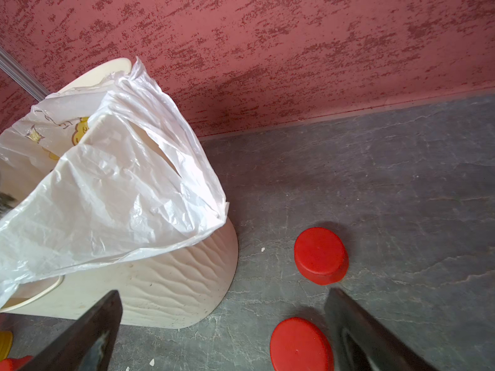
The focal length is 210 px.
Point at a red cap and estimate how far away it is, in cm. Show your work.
Pixel: (320, 252)
Edge pixels: (296, 264), (344, 248)
Size in the image = √((344 − 296)² + (264 − 248)²) = 51 px
True size ≈ 6.6 cm
Distance = focal length × true size / size in the image = 210 × 6.6 / 51 = 27.2 cm
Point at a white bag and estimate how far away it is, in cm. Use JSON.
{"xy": [128, 200], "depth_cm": 15.2}
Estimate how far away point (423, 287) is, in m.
0.247
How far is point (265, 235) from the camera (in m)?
0.369
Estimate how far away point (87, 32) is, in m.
0.480
